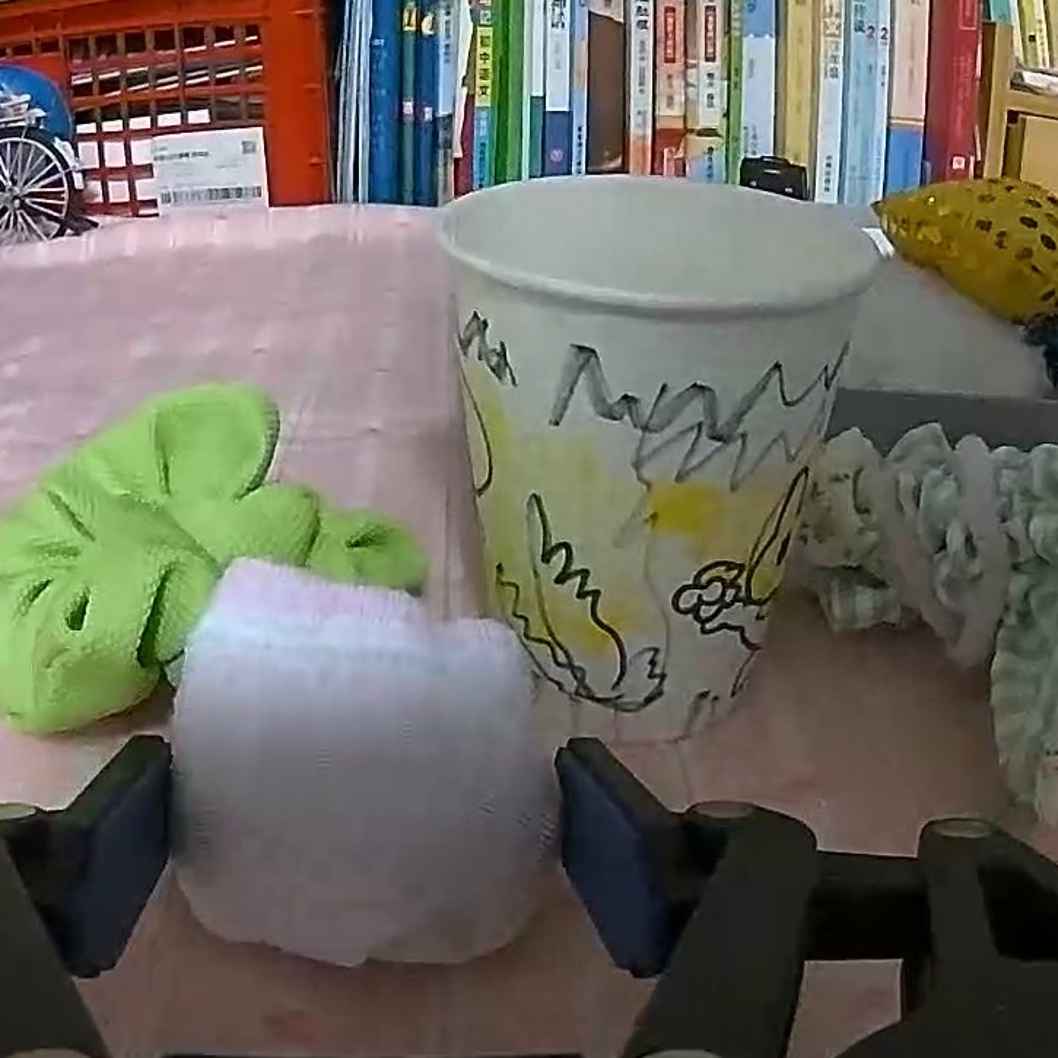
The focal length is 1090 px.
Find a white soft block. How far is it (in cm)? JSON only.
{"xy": [367, 793], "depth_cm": 12.8}
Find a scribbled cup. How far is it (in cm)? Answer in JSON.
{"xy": [651, 339], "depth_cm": 15.1}
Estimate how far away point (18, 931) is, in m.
0.08
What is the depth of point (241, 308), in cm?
42.3
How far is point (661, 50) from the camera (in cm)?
55.2
